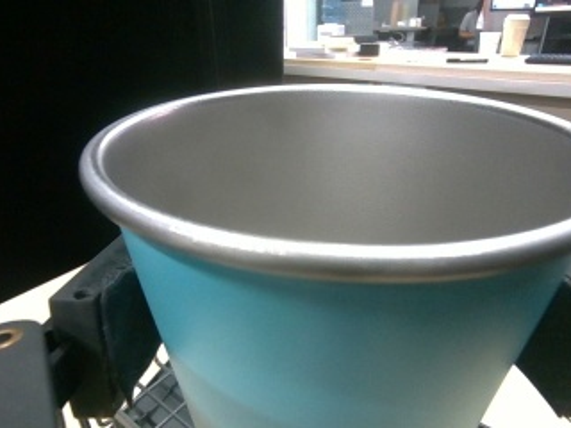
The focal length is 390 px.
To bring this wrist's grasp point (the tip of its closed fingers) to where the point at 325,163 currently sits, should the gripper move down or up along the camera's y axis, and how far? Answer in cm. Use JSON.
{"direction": "up", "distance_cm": 2.4}

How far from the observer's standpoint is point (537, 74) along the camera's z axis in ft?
3.85

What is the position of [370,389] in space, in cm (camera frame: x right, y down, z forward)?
(1.2, 2.4, 5.2)

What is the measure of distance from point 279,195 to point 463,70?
4.572 feet

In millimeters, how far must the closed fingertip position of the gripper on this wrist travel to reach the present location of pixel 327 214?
29

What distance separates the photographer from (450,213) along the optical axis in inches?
4.23

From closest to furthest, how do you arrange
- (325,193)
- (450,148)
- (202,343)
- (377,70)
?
(202,343) → (450,148) → (325,193) → (377,70)

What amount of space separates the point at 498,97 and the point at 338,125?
1.39 meters

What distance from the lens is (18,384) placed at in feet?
0.17

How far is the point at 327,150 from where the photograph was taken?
0.13 meters

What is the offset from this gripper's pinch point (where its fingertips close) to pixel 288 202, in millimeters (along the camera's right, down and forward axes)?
(-9, -11, 25)

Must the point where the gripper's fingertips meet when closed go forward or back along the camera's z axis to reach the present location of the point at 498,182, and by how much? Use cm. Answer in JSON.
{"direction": "back", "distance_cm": 2.1}

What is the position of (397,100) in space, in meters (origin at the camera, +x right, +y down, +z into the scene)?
(0.033, -0.034, 0.115)

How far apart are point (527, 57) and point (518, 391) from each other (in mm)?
1418

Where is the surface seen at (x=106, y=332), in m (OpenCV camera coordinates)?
(-0.031, 0.021, 0.068)

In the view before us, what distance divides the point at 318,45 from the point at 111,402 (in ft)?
5.84

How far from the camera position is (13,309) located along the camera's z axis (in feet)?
1.32

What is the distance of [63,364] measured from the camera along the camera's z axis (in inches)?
2.59

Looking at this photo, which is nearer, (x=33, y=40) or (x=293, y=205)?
(x=293, y=205)

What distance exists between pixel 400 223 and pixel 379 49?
179.1cm

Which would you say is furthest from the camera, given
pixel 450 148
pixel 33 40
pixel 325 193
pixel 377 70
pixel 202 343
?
pixel 377 70

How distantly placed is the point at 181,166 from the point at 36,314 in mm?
393

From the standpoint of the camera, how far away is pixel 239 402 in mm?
61

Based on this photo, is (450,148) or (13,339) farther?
(450,148)

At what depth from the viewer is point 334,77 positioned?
1.60 meters

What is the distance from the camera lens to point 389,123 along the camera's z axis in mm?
120

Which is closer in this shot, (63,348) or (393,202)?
(63,348)
